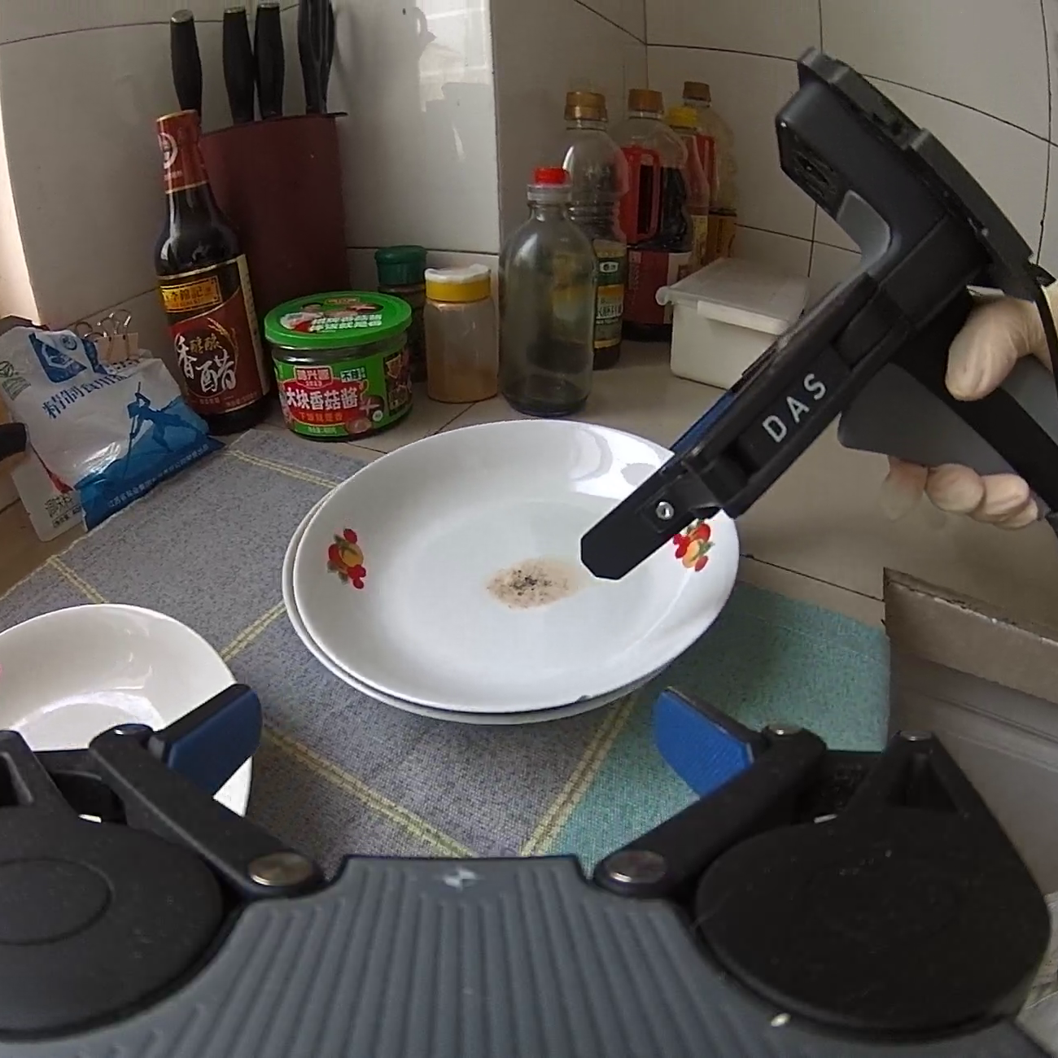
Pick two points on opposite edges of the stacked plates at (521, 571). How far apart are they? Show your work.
True size ≈ 17.0 cm
Edge pixels: (284, 593), (737, 552)
Apparent size = √((737 - 284)² + (593 - 552)²) = 455 px
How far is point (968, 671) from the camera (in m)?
0.271
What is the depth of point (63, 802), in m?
0.066
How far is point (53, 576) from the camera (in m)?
0.298
